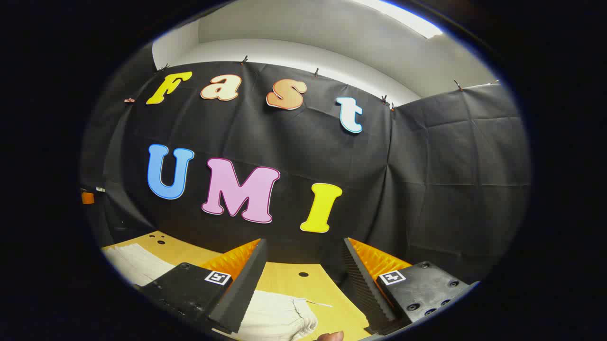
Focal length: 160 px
- distance between the spot at pixel (338, 167) and the black cloth wall seen at (427, 189): 57.4 cm
- distance from camera to the spot at pixel (278, 261): 71.5 cm
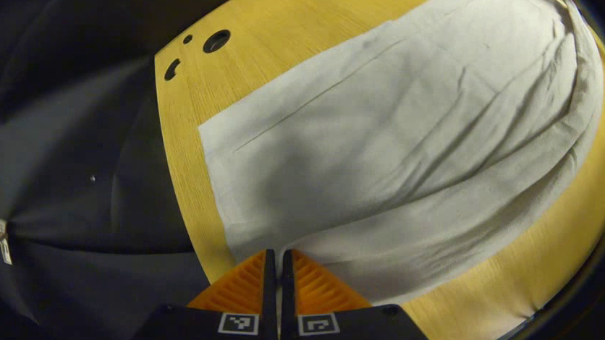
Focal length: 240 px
- distance between the off-white trousers seen at (397, 132) and the wooden table seen at (282, 23): 22.9 cm
- distance from camera to the off-white trousers seen at (397, 132): 18.2 cm
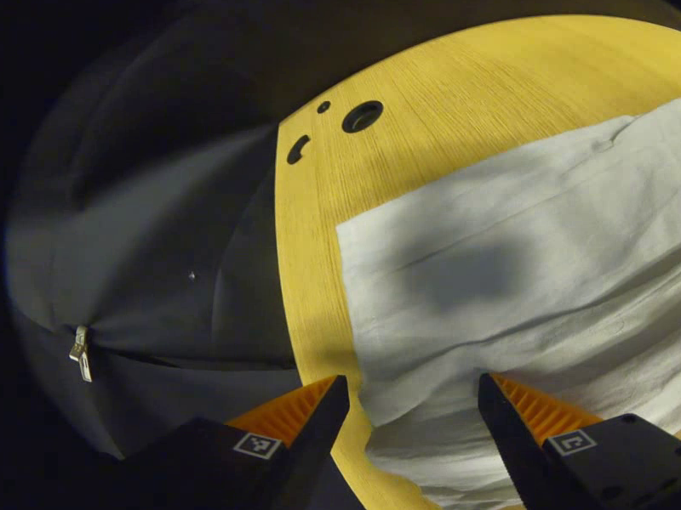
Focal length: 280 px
- distance between the trousers seen at (547, 239) and the spot at pixel (323, 405): 16.4 cm
- distance from camera to the trousers seen at (547, 239): 12.8 cm
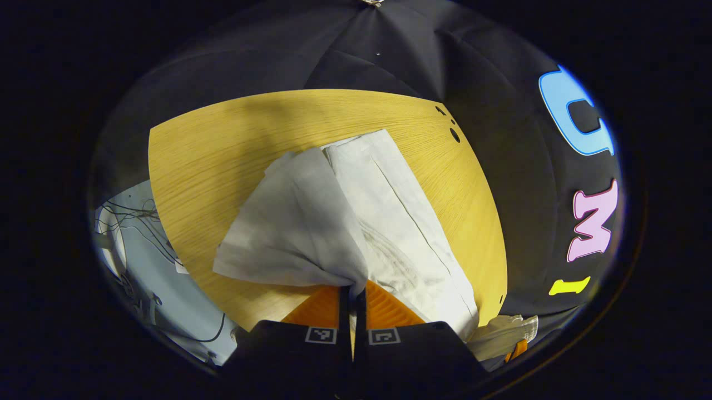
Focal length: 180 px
- distance between the counter seen at (222, 144) and the trousers seen at (389, 211): 20.6 cm
- distance from camera to the spot at pixel (272, 158): 15.5 cm
